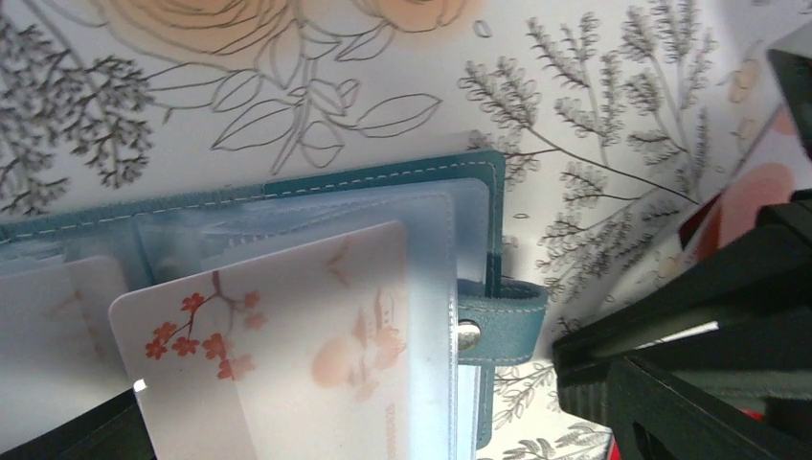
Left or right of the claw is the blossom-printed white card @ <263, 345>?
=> Left.
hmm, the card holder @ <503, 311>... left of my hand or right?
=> Right.
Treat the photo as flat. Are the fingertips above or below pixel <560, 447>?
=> Above.
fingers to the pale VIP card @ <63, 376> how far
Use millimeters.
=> Around 70 millimeters.
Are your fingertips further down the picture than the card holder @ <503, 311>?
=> Yes.
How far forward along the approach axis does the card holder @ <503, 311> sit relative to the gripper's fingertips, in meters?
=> Around 0.016 meters.
